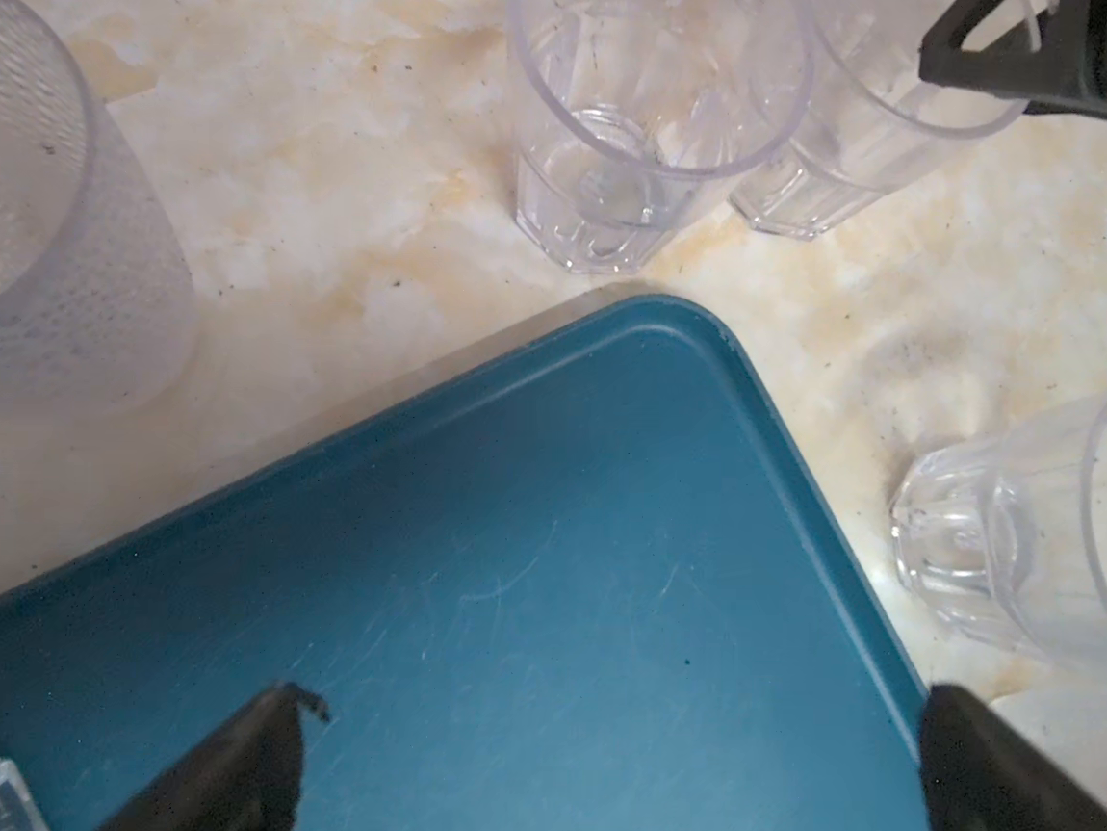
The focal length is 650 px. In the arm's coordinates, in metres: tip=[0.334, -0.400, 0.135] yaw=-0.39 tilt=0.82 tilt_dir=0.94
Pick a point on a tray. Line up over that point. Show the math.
Tray: pixel (550, 572)
Where the gripper would land: (514, 647)
Gap right in the picture ≈ 0.011 m
Gap up in the picture ≈ 0.022 m
Picture right, in the arm's axes = (cos(yaw), sin(yaw)) = (cos(-0.39), sin(-0.39)) = (0.925, -0.380)
Picture up, in the arm's axes = (-sin(yaw), cos(yaw)) = (0.380, 0.925)
Move = gap right × picture right + gap up × picture up = 0.011 × (0.925, -0.380) + 0.022 × (0.380, 0.925) = (0.019, 0.016) m
Goal = tip + move = (0.334, -0.400) + (0.019, 0.016) = (0.353, -0.384) m
Length of the move = √(0.019² + 0.016²) = 0.025 m
Lined up already (within 0.02 m)? 0.025 ≥ 0.02, so no
